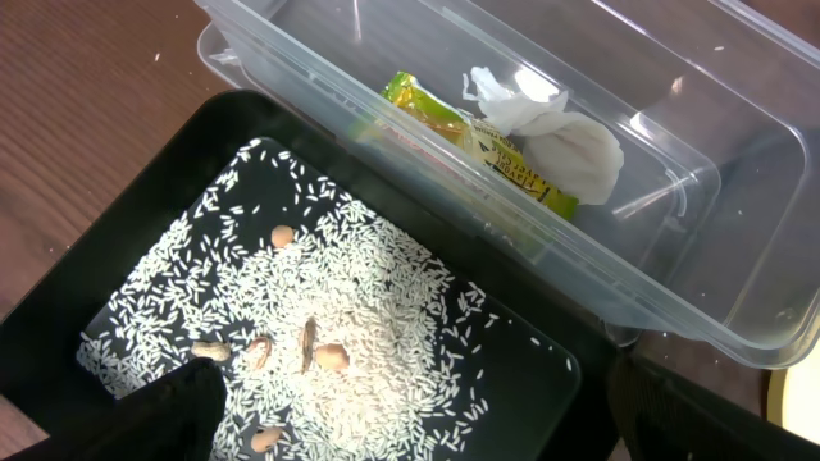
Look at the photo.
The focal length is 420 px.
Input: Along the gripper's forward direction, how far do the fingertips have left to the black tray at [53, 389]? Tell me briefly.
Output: 8.6 centimeters along the approach axis.
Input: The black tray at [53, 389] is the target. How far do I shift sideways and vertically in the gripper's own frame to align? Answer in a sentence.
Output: Move 18.8 centimeters left and 9.7 centimeters down.
